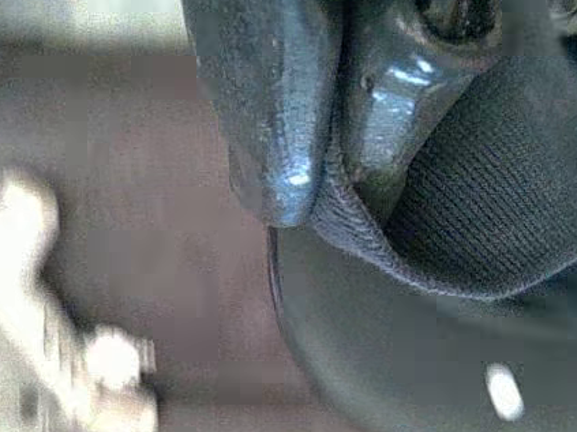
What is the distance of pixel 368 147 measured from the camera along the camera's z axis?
0.066 metres

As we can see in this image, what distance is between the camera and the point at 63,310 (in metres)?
0.738

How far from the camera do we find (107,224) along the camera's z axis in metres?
0.696

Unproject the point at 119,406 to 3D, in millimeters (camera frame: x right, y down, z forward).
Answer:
(-263, 297, 836)

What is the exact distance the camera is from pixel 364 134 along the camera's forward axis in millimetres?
65

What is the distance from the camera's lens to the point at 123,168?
64.0 cm

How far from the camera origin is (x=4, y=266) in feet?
2.074

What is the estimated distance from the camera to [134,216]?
682 mm

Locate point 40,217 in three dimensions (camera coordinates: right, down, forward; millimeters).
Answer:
(-280, 2, 627)

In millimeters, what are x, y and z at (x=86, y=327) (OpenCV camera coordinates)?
(-286, 159, 774)

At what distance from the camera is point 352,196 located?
0.070 meters

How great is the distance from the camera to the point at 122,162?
0.638 meters
